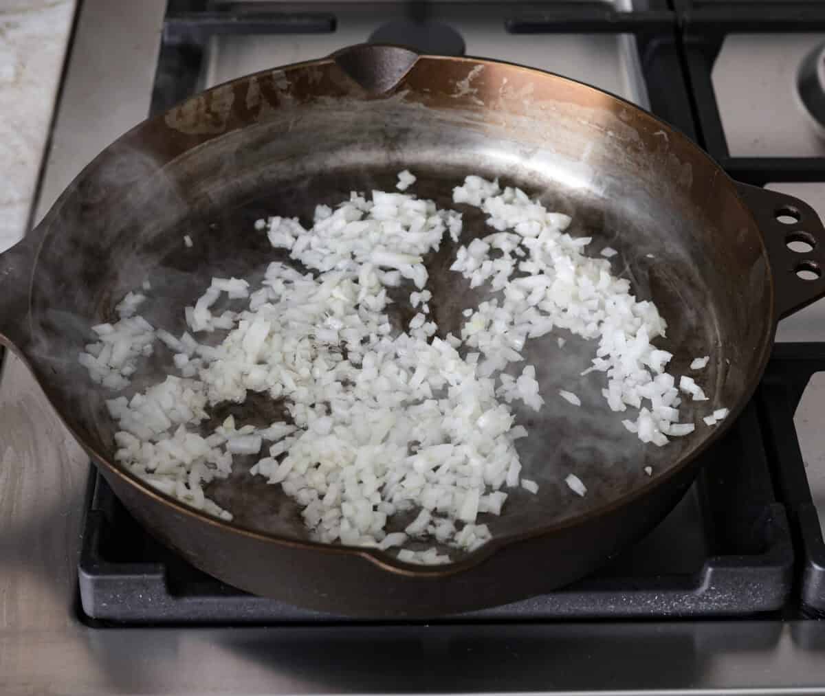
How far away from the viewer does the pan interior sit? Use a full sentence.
The pan interior lies at roughly 68.4 cm from the camera.

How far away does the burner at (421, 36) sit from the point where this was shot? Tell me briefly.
The depth of the burner at (421, 36) is 72.8 cm.

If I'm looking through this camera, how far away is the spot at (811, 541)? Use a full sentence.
The photo places the spot at (811, 541) at a depth of 54.1 cm.

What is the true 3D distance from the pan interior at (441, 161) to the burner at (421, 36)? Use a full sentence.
The direct distance between the pan interior at (441, 161) and the burner at (421, 36) works out to 7.6 cm.

